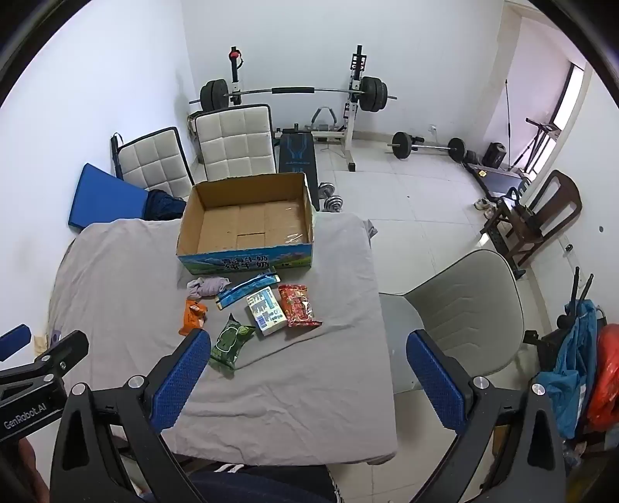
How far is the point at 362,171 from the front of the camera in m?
2.308

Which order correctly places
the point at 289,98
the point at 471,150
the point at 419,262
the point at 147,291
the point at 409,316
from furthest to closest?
the point at 471,150 > the point at 289,98 > the point at 419,262 > the point at 409,316 > the point at 147,291

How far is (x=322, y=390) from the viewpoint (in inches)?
21.30

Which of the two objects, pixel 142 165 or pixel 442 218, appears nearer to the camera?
pixel 142 165

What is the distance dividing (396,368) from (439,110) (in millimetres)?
2962

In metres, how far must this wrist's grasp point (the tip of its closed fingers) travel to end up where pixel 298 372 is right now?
0.501

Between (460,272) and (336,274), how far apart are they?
49.3 centimetres

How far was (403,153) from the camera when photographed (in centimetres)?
237.8

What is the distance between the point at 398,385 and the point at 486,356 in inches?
13.74

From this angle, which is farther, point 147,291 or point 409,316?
point 409,316

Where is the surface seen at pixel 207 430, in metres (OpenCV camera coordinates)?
(-0.257, 0.435, 0.463)

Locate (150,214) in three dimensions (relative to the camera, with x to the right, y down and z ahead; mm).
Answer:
(-947, -288, 1197)

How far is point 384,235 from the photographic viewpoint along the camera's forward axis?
1.860 m

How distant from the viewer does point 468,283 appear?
72.6 centimetres

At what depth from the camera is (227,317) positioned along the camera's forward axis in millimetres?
634

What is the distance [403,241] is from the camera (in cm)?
183.6

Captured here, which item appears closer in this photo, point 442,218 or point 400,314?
point 400,314

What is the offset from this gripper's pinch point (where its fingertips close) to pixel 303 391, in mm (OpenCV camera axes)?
(-10, 288, 410)

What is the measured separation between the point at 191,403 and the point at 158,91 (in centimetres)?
216.3

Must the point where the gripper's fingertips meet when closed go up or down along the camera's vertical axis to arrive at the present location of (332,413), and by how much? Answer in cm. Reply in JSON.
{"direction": "down", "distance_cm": 34.1}

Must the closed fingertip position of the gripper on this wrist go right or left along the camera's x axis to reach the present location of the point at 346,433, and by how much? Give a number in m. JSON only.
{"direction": "right", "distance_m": 0.097}

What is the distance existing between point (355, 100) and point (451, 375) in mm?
2499

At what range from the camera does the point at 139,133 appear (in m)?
1.223

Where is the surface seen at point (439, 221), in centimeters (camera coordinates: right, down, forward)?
(125.1, -38.4, 198.7)

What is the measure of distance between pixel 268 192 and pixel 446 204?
2075mm

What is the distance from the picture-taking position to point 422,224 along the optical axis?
1.949m

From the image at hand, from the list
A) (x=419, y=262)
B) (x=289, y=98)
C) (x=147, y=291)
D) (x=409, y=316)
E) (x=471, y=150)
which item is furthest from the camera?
(x=471, y=150)
